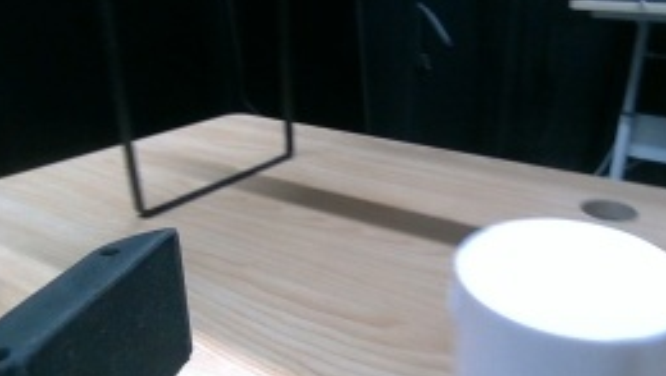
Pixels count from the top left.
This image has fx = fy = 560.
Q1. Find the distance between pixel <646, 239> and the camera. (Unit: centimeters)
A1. ~41.0 cm

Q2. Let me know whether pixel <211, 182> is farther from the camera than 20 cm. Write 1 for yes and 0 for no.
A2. 1

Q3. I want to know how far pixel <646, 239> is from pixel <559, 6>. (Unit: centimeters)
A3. ~198.3 cm

